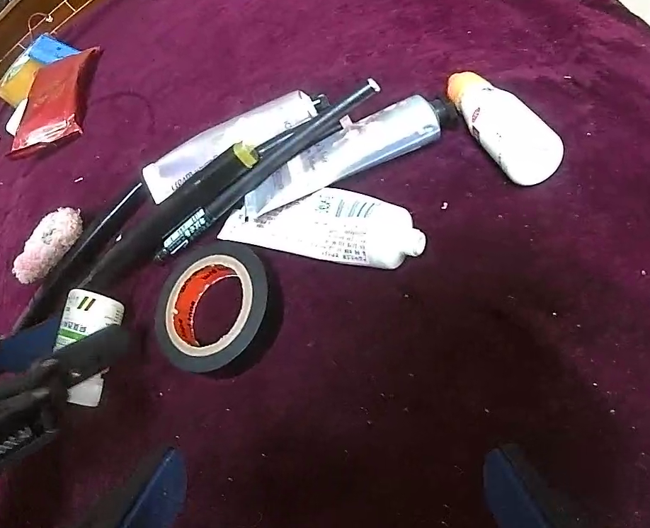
which nearer the spot at column 268, row 5 vs the spot at column 520, row 73:
spot at column 520, row 73
which nearer the spot at column 138, row 330 vs the spot at column 470, row 340:
spot at column 470, row 340
the spot at column 115, row 447 z-depth (mm):
195
depth at the spot at column 222, row 289 (mm):
208
the spot at column 449, row 59 distance from lens (mm):
222
line length the spot at column 268, row 5 to the spot at column 222, row 289 (mm):
257
d(the spot at column 470, row 340, the spot at column 449, row 59) (mm):
161
